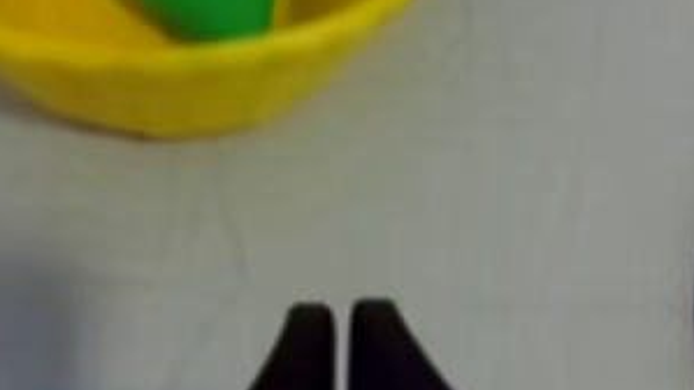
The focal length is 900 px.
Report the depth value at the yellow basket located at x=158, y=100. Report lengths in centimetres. 32.1 centimeters
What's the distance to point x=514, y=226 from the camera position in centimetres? 40.3 centimeters
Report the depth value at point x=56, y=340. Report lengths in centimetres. 36.8 centimeters
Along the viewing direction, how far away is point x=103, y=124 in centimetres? 36.3 centimeters
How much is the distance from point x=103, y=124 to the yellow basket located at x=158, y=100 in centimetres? 5.4 centimeters
